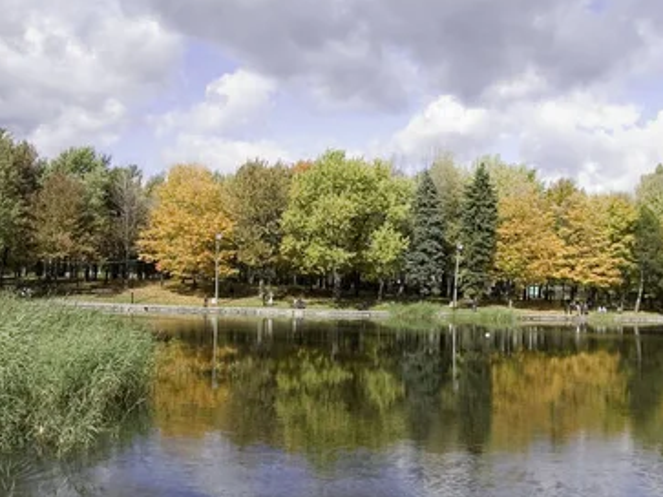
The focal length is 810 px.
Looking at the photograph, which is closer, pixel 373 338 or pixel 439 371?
pixel 439 371

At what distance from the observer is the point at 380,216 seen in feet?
229

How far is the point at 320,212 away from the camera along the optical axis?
65400 mm

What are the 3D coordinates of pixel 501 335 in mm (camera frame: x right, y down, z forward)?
(9925, 5064, 46375)

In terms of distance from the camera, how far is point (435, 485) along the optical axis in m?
12.8

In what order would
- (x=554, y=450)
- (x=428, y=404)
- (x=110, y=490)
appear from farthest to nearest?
(x=428, y=404)
(x=554, y=450)
(x=110, y=490)

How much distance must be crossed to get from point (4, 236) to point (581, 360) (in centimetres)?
4692

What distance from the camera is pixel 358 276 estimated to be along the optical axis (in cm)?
7564

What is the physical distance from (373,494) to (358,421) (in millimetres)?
6065

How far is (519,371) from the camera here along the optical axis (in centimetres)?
2825

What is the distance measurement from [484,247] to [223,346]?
121ft

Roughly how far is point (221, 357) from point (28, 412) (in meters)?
14.9

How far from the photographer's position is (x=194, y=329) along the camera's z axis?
144 ft

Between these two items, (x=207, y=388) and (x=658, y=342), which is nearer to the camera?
(x=207, y=388)

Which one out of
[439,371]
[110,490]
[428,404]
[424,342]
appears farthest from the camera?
[424,342]

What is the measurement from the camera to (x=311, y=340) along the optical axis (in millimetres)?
38692

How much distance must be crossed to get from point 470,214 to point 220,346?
37.6m

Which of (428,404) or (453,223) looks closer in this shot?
(428,404)

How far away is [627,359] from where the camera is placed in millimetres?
33313

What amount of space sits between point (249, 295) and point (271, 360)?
44.6m

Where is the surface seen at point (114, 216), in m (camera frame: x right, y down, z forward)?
(-21.23, -3.07, 81.84)

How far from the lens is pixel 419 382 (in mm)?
24768

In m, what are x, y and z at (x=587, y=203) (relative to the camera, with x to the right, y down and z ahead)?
(23.13, -4.07, 71.64)
